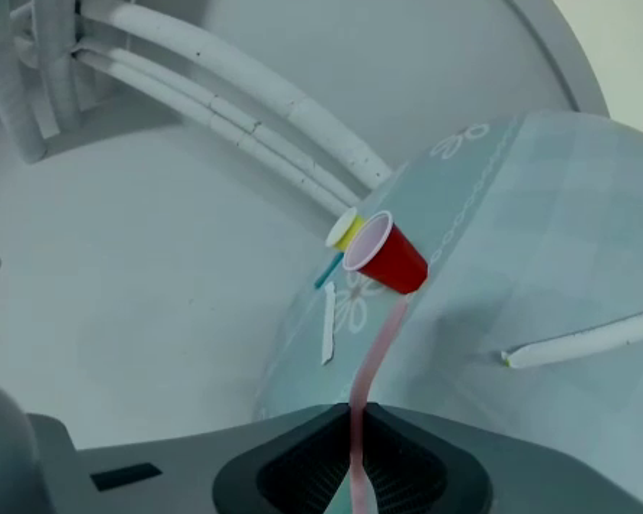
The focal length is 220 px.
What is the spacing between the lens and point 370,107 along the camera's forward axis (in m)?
0.618

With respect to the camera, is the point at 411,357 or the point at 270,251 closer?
the point at 411,357

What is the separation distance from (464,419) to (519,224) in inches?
6.65

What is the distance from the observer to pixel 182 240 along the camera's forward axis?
74.2cm

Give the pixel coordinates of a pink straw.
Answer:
(377,350)

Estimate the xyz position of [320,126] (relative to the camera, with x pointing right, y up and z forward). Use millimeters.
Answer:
(-11, 330, 532)

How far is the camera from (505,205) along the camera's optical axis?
175 mm

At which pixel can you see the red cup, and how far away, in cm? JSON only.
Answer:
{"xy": [395, 259], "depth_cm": 20.0}

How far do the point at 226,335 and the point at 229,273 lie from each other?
0.718ft

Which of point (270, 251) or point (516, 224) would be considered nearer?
point (516, 224)

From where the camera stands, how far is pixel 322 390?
0.261m

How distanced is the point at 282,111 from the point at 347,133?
172 millimetres

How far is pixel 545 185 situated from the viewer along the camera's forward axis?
140 mm

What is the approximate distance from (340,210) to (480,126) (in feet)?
1.551

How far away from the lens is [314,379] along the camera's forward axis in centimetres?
29.8

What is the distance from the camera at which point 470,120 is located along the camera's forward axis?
1.702 feet

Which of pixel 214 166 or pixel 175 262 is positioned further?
pixel 214 166

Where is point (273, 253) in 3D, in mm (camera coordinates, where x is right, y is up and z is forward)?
(-192, 16, 892)

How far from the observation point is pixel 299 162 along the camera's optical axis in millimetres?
646
